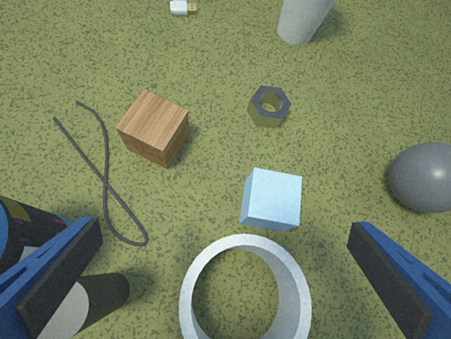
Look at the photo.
> which direction should the robot hand go, and how much, to face the roll of tape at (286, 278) straight on
In mm, please. Answer in JSON. Positive means left and up.
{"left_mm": -47, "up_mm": -92}
> the depth at the plug in mm? Answer in JSON.
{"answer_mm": 312}
> How far is the cylinder from the tool's pointing line, up or down, in the wrist camera image in mm? Answer in JSON. Count up as positive.
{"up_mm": -49}
> Quick check: the cube at (271, 200) or the block at (154, 128), which is closer to the claw? Answer in JSON.
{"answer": "cube"}
> What's the left/right, up/down, in/out move that gets the jaws onto the nut in mm? Answer in JSON. Use signs: + is left and up and forward.
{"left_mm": -52, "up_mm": 26, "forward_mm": 204}
> Is the target, the cylinder, left or right of where the fingers are? Answer in JSON.
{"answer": "left"}
